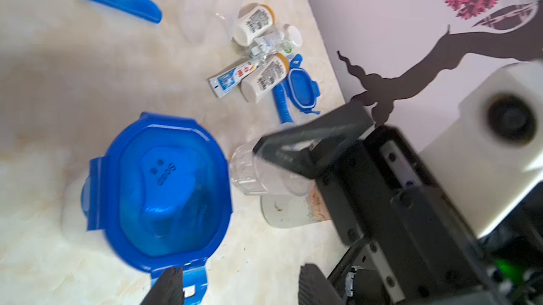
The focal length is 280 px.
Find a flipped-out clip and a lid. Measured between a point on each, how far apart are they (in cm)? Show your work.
Flipped-out clip: pixel (196, 301), depth ≈ 15.8 cm
Lid: pixel (167, 187), depth ≈ 16.3 cm
Offset in the image plane ≈ 6.2 cm
Depth offset = 16.3 - 15.8 = 0.5 cm
Total distance = √(offset in the image plane² + depth offset²) = √(6.2² + 0.5²) = 6.2 cm
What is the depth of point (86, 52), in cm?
29.8
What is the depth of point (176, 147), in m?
0.173
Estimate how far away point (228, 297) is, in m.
0.336
